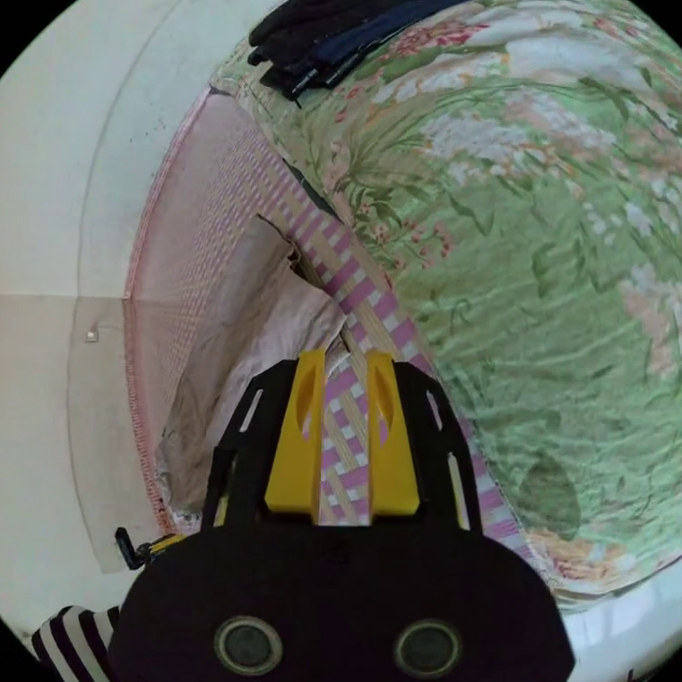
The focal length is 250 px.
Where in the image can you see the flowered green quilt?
[565,255]

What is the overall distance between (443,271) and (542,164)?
8.3 cm

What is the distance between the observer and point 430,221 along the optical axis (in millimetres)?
135

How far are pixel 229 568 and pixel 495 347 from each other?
14.0 cm

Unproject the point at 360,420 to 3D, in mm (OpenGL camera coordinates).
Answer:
(18, -76, -232)

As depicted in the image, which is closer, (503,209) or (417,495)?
(417,495)

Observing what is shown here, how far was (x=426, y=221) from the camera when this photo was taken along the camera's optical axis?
0.452 ft

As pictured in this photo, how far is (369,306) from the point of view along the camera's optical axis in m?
0.22

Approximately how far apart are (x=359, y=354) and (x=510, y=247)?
15.5 centimetres

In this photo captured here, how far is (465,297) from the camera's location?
0.13 metres

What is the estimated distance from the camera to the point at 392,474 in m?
0.06

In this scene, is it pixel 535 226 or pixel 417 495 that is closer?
pixel 417 495

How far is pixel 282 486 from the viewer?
6.1cm

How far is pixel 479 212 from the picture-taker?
11.3cm

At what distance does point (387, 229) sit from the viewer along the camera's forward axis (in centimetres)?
16.3

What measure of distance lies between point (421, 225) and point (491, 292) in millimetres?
59

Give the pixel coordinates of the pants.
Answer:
(252,336)

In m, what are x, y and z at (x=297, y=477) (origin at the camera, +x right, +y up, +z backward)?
(-0.013, -0.038, -0.064)

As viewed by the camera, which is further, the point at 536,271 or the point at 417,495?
the point at 536,271
